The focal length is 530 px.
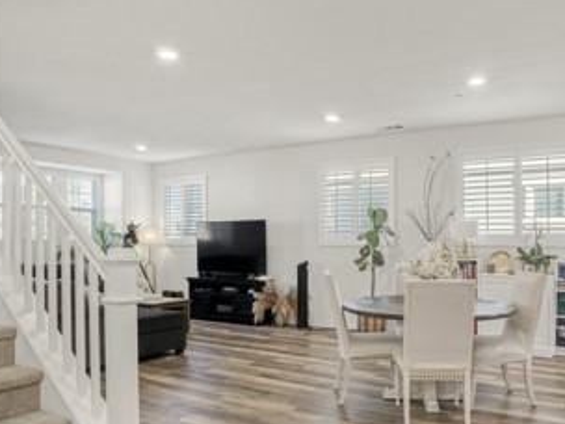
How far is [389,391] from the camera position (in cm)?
394

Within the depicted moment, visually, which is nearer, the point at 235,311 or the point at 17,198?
the point at 17,198

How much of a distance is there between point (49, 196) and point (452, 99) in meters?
3.78

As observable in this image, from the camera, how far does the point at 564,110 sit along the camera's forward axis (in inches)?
207

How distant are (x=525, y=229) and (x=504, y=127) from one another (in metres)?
1.19

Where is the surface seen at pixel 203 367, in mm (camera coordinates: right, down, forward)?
(-727, 1483, 5084)

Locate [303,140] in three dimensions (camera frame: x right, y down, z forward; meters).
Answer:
(0.32, -0.95, 7.27)

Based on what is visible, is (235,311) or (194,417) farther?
(235,311)

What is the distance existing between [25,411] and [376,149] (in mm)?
5198

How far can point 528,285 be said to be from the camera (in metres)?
3.64

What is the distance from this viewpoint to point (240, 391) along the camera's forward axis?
4211 mm

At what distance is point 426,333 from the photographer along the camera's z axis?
10.5ft

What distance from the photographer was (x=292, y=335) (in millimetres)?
6635

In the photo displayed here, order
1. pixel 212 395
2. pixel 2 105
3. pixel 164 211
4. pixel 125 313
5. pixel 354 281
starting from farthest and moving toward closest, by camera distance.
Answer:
pixel 164 211
pixel 354 281
pixel 2 105
pixel 212 395
pixel 125 313

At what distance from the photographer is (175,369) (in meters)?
5.06

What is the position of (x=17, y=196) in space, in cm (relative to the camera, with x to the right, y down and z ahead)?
(-132, -7, 291)

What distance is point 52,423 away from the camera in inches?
93.5

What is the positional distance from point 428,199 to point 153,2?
408 cm

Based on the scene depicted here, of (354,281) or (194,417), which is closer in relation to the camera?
(194,417)

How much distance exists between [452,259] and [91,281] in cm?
261

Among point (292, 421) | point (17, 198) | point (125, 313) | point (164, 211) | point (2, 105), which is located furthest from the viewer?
point (164, 211)

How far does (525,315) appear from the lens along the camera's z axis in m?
3.60

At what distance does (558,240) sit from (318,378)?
3.00 m
